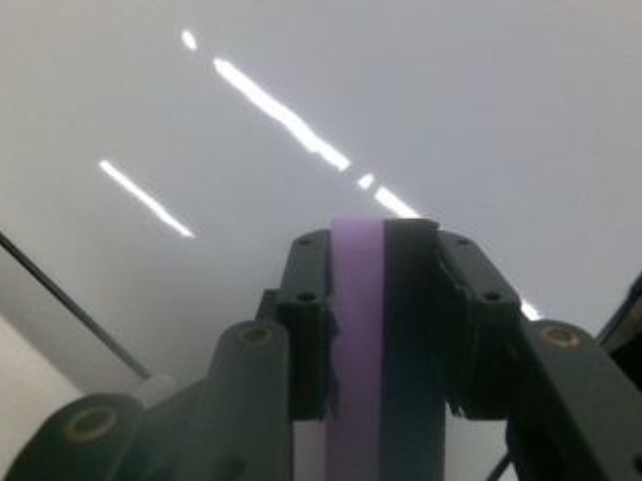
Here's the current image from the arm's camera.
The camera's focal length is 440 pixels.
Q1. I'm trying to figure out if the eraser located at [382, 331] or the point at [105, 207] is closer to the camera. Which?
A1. the eraser located at [382, 331]

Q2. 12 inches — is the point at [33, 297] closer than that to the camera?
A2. yes

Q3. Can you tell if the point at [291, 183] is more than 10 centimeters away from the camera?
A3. yes

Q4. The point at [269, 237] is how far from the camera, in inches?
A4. 6.0 inches

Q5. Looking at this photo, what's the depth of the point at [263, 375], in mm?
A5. 61 millimeters

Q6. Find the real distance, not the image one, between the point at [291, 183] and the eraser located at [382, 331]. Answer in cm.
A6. 7.5 centimeters

